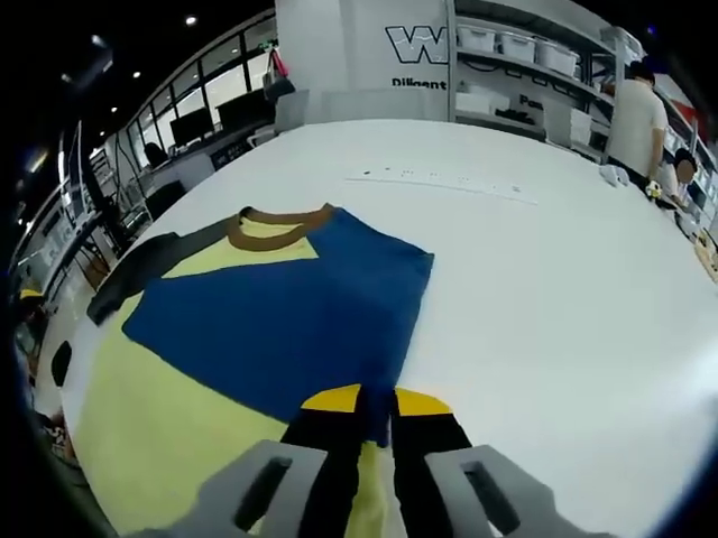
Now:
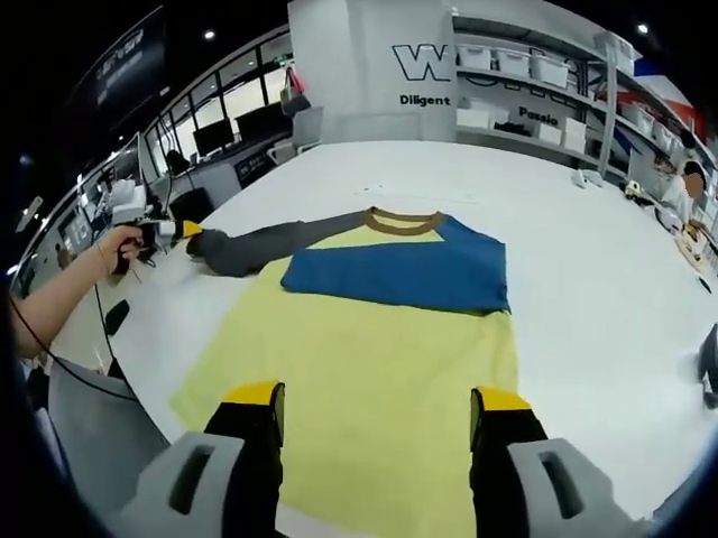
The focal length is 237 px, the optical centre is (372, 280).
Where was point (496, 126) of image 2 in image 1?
[497, 112]
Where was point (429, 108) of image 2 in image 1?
[425, 90]
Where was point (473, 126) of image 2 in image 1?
[474, 110]
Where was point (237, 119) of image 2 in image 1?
[218, 107]
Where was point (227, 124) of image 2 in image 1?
[206, 113]
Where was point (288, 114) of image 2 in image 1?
[271, 100]
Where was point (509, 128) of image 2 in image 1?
[511, 115]
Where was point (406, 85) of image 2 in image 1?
[399, 68]
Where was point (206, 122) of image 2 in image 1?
[185, 112]
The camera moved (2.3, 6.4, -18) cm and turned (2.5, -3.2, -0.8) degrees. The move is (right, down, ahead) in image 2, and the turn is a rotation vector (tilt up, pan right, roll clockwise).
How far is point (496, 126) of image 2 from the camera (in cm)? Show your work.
In image 1: (497, 112)
Lens distortion: too large to triangulate
Depth by eye ≈ 153.3 cm
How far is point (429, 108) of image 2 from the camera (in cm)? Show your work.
In image 1: (425, 90)
Lens distortion: too large to triangulate
Depth by eye ≈ 198.2 cm
